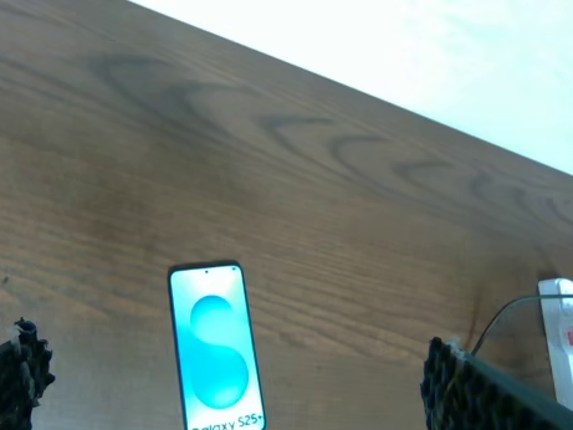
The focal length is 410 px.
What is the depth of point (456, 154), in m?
0.595
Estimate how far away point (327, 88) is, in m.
0.534
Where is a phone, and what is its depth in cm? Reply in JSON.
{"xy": [214, 339], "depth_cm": 37.7}
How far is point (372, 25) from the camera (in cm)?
45.6
